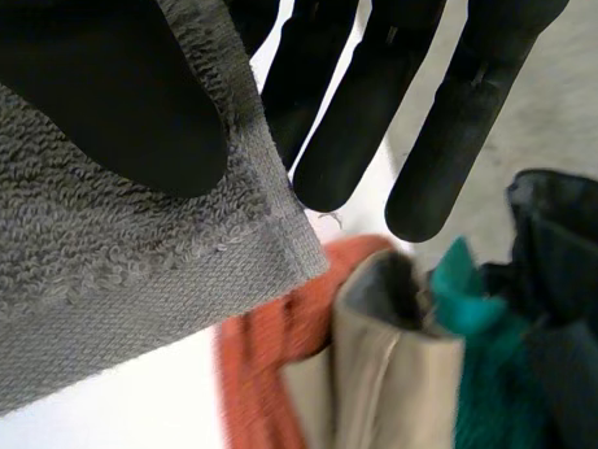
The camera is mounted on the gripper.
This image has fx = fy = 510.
1. how far away is pixel 297,436 from the camera in this shot
I need it in millimeters.
225
2. Find the depth of pixel 283,387. I need it in millimeters.
228
3. Pixel 563,402 is how far from the camera? I need it in millimeters.
172
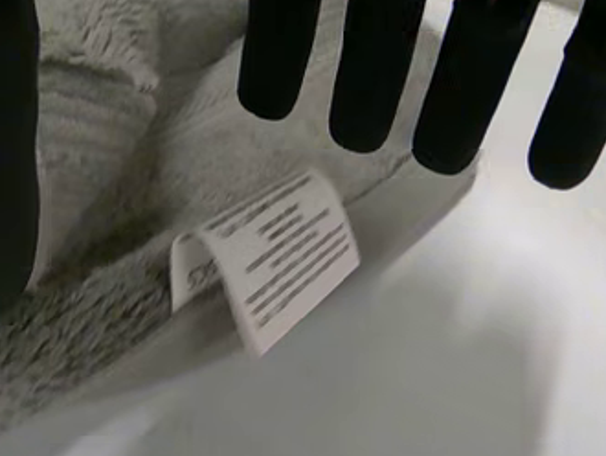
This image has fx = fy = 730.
4. how far away is pixel 397,396 from the camera in this shot
I need it in millimeters.
163
5. Find the depth of pixel 125,438. I need it in millimeters.
134
6. Pixel 103,357 is how far from the camera? I need it in millimeters.
146
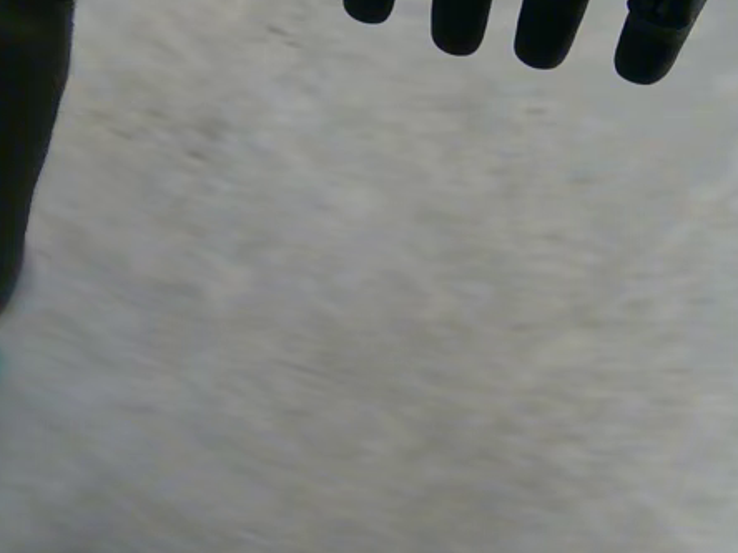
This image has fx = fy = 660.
7. how far away is pixel 399,95 from the camera in this shot
I need it in millimeters.
663
8. Find the depth of pixel 712,238. I need it in millimeters.
795
9. Pixel 223,107 is how far from the camera? I need it in millimeters.
629
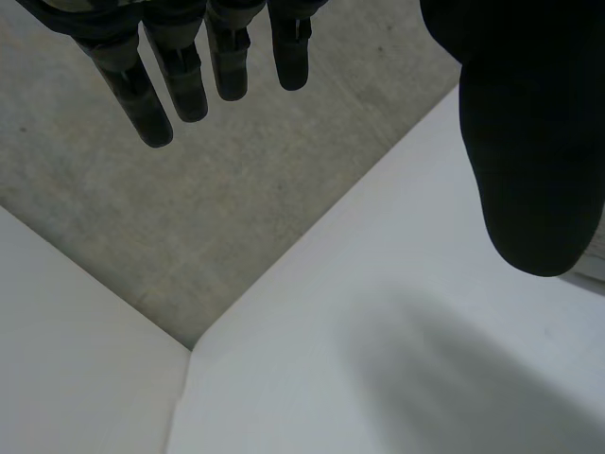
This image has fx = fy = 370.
10. how far away is pixel 165,416 from the camera in this shot
I need it in millimeters.
537
11. Find the depth of pixel 277,301. I need it in millimeters.
598
12. Pixel 330,191 is how far from the camera? I need it in millimeters.
721
